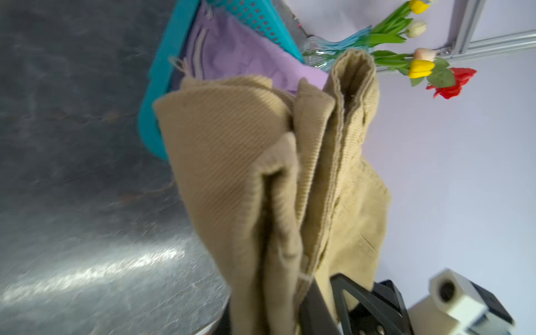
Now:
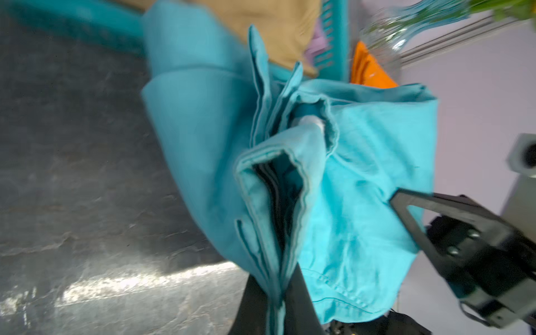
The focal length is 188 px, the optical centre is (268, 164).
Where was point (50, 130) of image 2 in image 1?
out of view
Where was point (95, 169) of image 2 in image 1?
out of view
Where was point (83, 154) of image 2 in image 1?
out of view
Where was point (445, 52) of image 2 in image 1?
hidden
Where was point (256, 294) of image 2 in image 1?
on the gripper
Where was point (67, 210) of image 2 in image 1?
out of view
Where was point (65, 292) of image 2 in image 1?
out of view
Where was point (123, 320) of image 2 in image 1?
out of view
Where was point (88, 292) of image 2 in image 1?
out of view
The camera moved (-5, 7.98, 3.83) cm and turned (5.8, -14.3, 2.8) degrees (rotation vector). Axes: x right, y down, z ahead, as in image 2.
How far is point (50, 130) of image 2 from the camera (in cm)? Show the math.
In image 1: out of view, so can't triangulate
Depth ≈ 15.9 cm
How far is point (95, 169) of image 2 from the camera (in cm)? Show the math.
In image 1: out of view, so can't triangulate
Depth ≈ 17.6 cm
